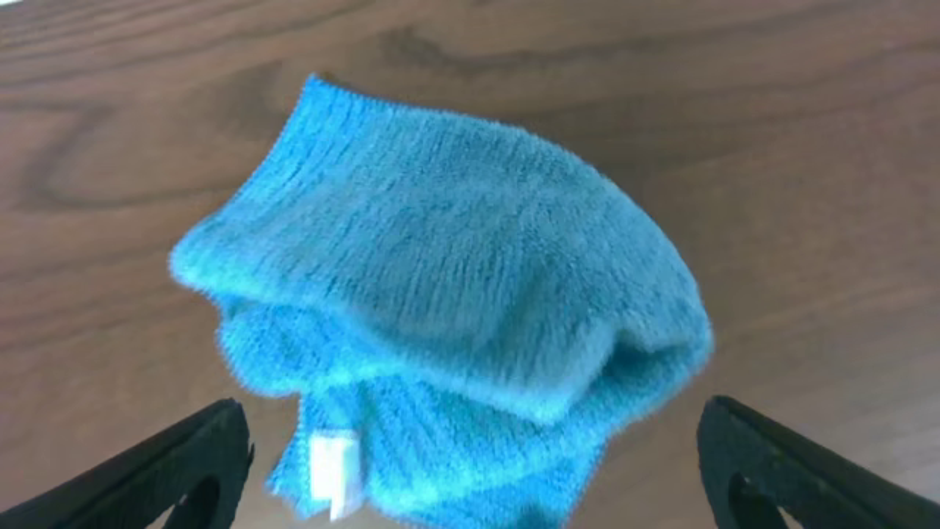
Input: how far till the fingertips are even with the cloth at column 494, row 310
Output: 56mm
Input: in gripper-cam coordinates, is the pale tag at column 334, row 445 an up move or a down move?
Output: down
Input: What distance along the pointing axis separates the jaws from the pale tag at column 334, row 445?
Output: 49mm
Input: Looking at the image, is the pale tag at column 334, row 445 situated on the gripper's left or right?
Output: left
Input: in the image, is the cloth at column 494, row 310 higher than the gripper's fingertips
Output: yes
